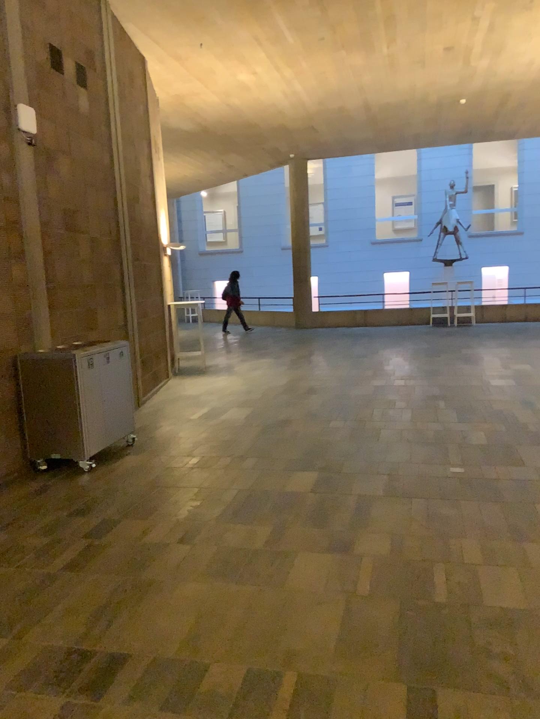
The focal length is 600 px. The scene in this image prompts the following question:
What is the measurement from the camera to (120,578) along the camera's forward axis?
312 cm

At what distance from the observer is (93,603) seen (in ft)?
9.46

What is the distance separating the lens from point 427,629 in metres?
2.56

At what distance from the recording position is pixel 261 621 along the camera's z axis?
8.81 ft

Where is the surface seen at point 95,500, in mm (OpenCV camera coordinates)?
(-1240, 1063, 4273)

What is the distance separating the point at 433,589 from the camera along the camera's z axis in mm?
2875

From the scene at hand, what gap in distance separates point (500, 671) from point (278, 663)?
854 millimetres

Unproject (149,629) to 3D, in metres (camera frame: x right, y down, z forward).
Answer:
(-0.53, 1.24, 2.66)

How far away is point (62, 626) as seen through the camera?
8.89 feet

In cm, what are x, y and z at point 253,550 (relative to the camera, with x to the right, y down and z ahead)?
(-9, 113, 338)

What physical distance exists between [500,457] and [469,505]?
0.97 m

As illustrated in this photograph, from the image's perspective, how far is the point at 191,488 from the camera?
14.4 feet

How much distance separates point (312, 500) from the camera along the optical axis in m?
4.07

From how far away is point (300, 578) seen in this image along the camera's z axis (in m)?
3.05

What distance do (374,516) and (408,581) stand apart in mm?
798
